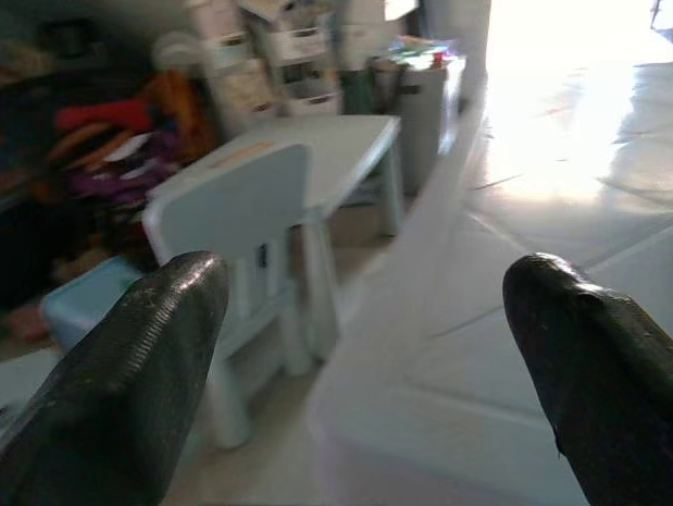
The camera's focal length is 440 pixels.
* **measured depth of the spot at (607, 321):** 7.0 cm.
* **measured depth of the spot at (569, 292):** 7.9 cm.
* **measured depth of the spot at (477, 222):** 30.5 cm.
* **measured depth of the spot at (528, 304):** 9.2 cm.
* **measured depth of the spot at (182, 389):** 7.4 cm.
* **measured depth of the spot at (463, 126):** 52.9 cm.
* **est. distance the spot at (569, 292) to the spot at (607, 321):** 1.0 cm.
